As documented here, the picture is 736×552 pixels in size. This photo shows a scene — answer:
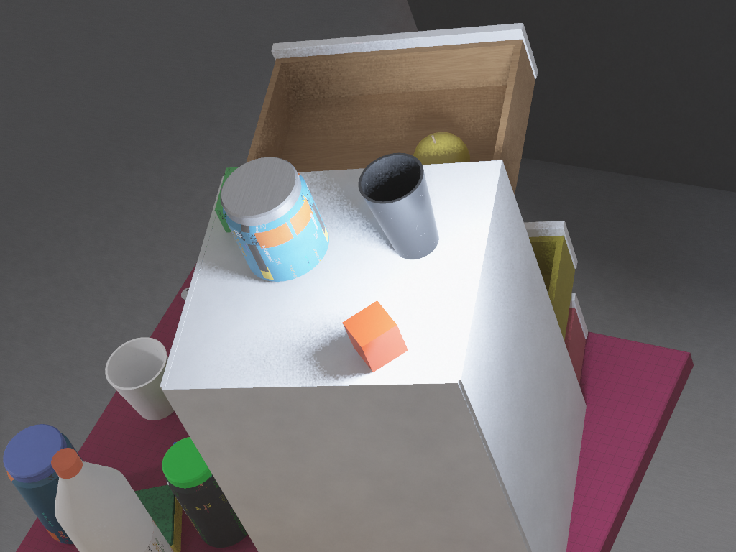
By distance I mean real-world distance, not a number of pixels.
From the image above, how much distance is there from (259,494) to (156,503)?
348mm

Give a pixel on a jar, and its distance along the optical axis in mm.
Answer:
(274, 219), 2012 mm

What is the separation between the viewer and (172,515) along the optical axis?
8.048ft

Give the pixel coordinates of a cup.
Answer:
(140, 376)

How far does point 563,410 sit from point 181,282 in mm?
1730

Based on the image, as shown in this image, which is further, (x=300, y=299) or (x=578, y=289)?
(x=578, y=289)

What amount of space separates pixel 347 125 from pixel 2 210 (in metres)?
2.03

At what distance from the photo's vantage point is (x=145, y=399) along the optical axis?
2.56 meters

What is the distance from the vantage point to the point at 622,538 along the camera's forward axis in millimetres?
3277

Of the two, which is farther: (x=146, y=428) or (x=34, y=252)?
(x=34, y=252)

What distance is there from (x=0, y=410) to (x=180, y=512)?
4.742 ft

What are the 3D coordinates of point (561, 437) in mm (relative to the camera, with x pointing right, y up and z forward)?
(221, -184, 2301)

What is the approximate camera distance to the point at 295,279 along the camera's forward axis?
2078 mm

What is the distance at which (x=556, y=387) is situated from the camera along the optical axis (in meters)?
2.29

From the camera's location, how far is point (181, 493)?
2352 millimetres

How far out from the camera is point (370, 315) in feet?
6.44

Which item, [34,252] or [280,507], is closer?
[280,507]

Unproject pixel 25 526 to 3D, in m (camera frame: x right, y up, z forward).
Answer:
(-0.619, -0.453, 3.650)

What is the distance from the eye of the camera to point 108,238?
13.362 feet
